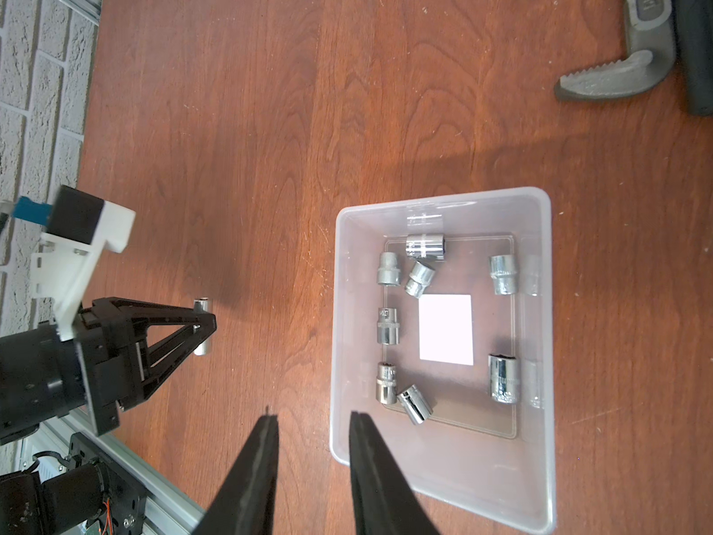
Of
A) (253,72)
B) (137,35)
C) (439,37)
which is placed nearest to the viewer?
(439,37)

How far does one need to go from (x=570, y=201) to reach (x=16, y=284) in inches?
32.40

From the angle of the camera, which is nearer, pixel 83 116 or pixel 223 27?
pixel 223 27

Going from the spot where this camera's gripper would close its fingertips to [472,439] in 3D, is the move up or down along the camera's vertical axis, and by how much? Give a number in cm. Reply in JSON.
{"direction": "down", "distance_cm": 6.0}

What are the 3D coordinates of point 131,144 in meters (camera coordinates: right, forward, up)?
(-0.358, 0.430, 0.183)

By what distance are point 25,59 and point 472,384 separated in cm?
86.3

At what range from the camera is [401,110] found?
256mm

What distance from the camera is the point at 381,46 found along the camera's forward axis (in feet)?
0.873

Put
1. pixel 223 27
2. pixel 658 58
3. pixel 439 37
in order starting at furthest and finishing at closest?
pixel 223 27 → pixel 439 37 → pixel 658 58

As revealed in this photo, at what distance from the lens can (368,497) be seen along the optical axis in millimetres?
69

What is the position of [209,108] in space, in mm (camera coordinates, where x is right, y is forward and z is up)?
(-187, 353, 187)

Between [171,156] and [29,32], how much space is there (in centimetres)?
46.1

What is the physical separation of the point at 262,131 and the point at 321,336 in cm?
21.2

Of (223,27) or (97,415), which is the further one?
(223,27)

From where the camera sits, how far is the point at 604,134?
0.676 feet

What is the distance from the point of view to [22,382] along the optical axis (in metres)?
0.160

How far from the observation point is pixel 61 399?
6.76 inches

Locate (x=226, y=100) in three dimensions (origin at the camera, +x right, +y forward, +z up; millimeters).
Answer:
(-158, 341, 187)

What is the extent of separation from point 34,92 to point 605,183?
2.819 feet

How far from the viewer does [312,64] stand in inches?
11.57

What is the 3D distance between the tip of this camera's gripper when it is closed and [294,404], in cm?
19.9

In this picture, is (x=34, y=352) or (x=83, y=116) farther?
(x=83, y=116)

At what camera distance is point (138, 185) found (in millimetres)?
414

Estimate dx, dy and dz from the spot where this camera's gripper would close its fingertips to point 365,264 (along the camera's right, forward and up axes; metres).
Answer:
(0.018, 0.127, 0.051)

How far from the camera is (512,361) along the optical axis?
0.199 m

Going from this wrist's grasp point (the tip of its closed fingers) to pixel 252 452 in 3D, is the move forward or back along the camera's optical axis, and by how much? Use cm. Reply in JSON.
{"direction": "back", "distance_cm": 2.1}

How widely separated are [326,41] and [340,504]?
1.282 feet
